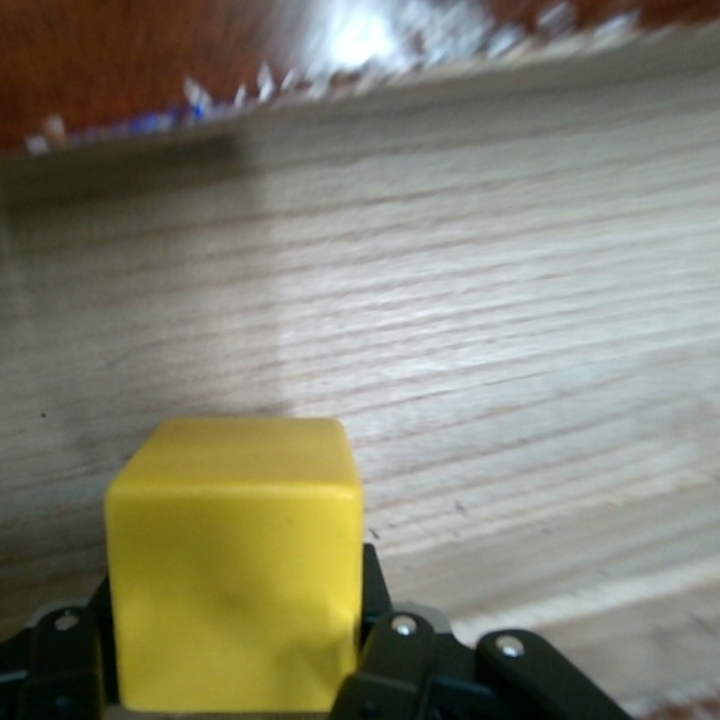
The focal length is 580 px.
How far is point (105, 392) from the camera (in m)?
0.184
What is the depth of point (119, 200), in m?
0.176
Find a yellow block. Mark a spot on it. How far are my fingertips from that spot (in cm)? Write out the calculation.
Where the fingertips would meet: pixel (255, 573), depth ≈ 16.4 cm
Yellow block: pixel (234, 513), depth ≈ 11.4 cm
Ahead = object depth - fingertip depth = 11.4 - 16.4 = -5.0 cm
Right of the fingertips ≈ -0.1 cm
Down from the fingertips ≈ -3.0 cm
Total distance = sqrt(ahead^2 + right^2 + down^2) = sqrt((-5.0)^2 + (-0.1)^2 + (-3.0)^2) = 5.8 cm
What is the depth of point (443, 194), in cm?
19.0
